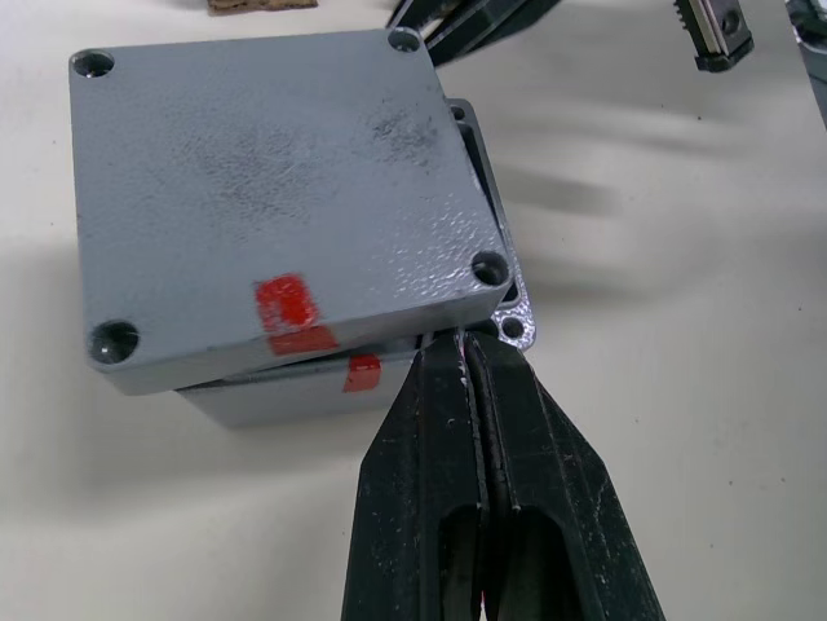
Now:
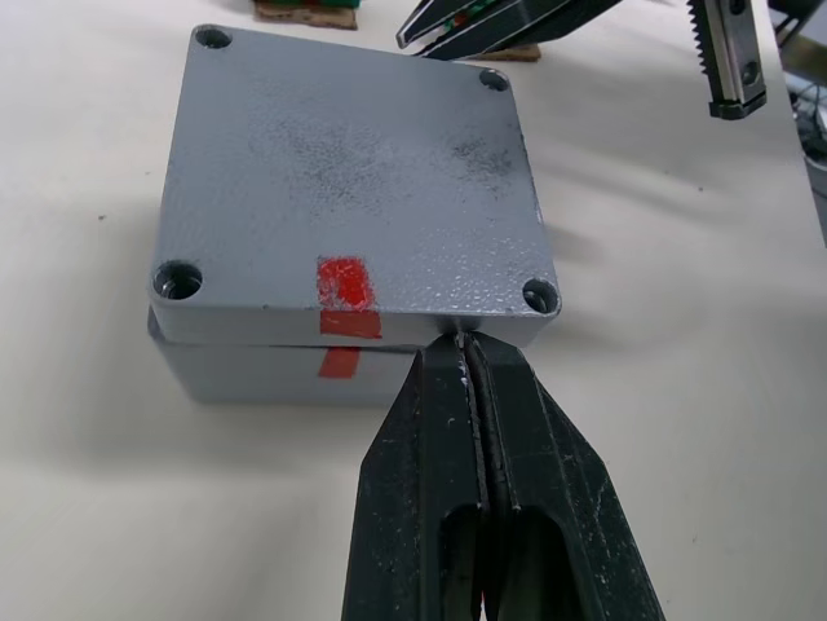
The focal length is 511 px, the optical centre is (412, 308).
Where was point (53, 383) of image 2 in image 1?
[94, 452]
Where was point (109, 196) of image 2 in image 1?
hidden
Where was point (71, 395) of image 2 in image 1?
[113, 460]
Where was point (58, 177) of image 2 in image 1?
[54, 243]
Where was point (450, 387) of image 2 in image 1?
on the gripper
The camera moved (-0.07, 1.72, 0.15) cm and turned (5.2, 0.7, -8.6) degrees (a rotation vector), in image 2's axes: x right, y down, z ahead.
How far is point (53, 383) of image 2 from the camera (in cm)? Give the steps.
Match in image 1: (94, 452)
Lens distortion: small
With the camera's turn undone = (94, 452) rotated by (-5.2, -0.7, 8.6) degrees = (55, 453)
Parallax in y = 453 - 383 = 70 px
Pixels from centre = 453 - 308 = 145 px
Depth = (focal length * move down - pixels from centre * move ahead) / parallax = (511 * 1.72 - 145 * 0.15) / 70 = (878.92 - 21.75) / 70 = 857.17 / 70 = 12.2 cm
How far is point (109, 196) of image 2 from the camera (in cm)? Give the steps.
Match in image 1: hidden, so can't triangulate
Estimated depth ~ 15.2 cm
